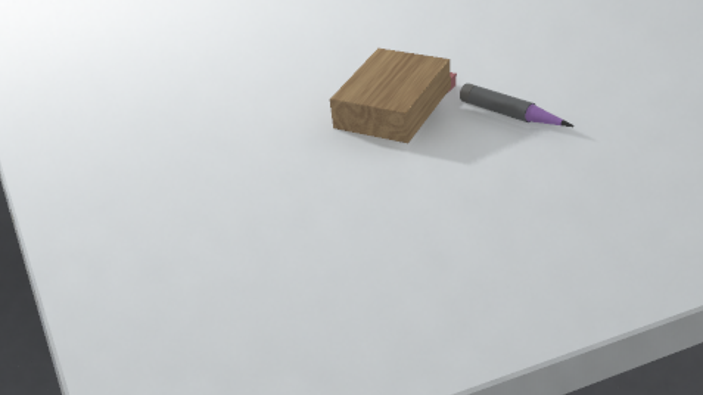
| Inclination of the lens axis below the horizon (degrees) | 28 |
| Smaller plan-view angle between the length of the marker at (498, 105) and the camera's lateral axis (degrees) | 44 |
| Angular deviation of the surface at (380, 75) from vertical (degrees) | 80 |
